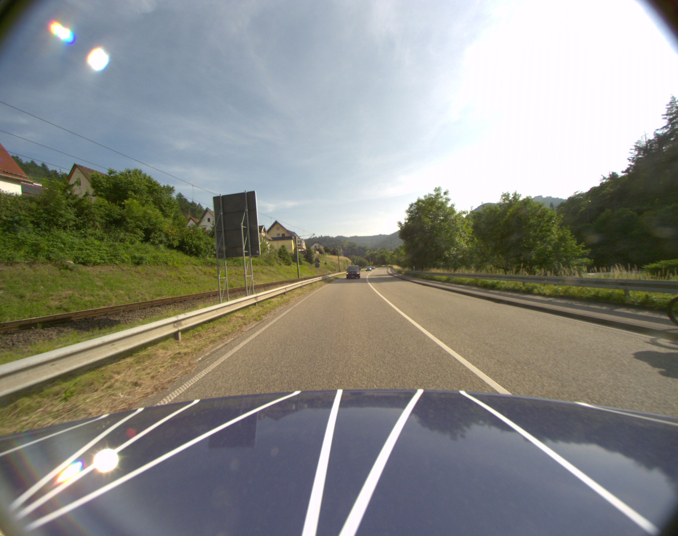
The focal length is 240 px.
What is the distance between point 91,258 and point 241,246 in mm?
15347

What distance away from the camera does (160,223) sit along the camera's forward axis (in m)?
23.2

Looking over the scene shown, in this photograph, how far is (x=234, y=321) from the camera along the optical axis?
683 cm

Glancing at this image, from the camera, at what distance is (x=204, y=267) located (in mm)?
26990

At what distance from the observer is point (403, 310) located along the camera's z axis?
9.34 meters

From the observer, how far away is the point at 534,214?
104ft

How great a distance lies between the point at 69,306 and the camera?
1271 centimetres

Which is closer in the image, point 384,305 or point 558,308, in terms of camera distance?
point 558,308

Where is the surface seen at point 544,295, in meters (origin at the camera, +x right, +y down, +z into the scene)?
(8.34, 1.03, 9.73)

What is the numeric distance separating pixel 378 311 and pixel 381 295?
4924 mm

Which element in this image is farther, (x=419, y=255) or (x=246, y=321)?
(x=419, y=255)

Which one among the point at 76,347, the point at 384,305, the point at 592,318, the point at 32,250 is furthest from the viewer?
the point at 32,250

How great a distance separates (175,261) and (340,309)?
21568 mm

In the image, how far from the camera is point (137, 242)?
70.8 ft

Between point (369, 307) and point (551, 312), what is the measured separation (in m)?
6.03

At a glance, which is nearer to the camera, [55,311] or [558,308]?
[558,308]

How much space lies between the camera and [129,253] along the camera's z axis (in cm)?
2024

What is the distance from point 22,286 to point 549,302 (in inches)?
963

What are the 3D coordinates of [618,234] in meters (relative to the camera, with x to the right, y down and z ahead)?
(73.98, -9.63, 63.35)

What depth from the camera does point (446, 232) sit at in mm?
30574

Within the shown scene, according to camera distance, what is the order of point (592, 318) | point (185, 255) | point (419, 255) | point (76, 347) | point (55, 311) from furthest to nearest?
point (419, 255), point (185, 255), point (55, 311), point (592, 318), point (76, 347)

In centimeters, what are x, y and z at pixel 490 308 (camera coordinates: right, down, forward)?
(593, 149, 940)

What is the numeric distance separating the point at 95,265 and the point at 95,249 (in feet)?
5.03
